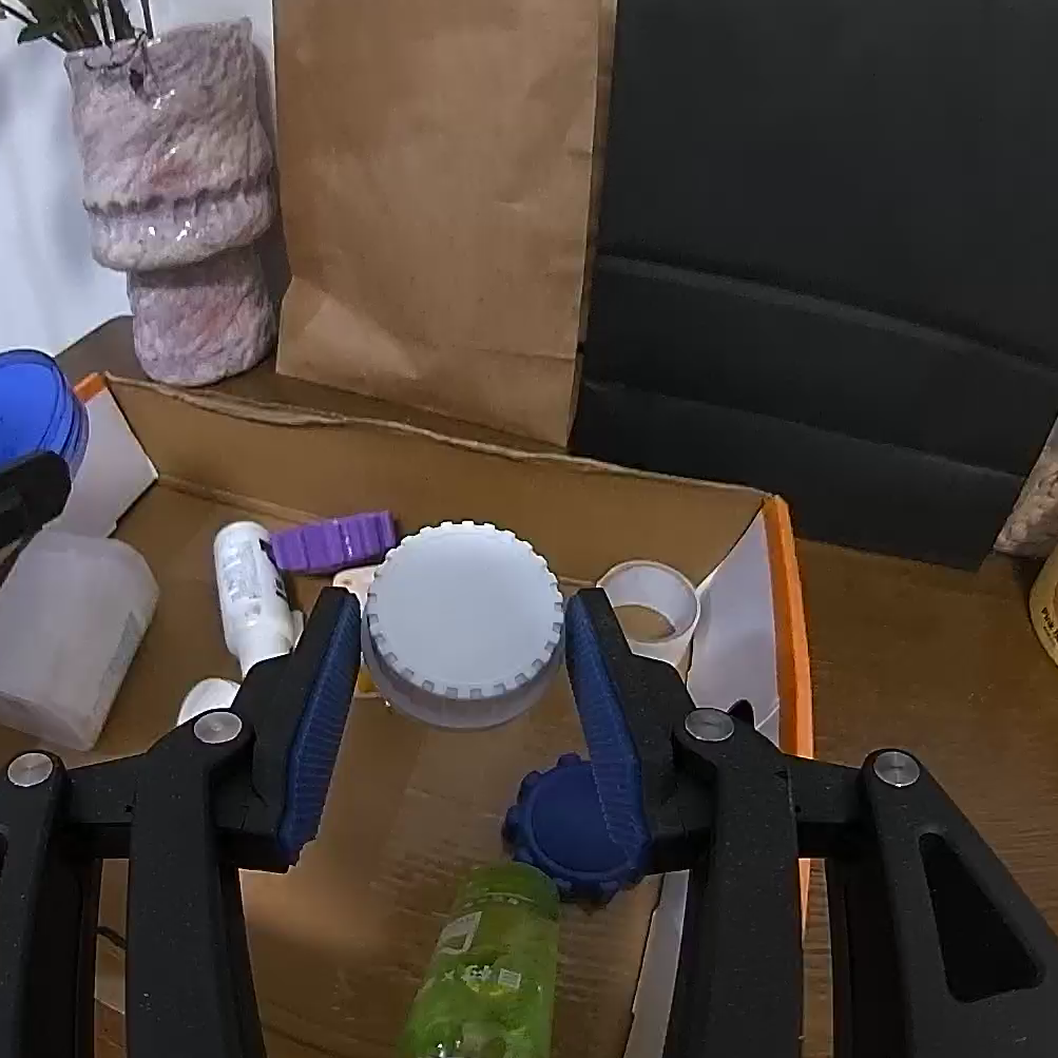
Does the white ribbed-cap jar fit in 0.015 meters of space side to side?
no
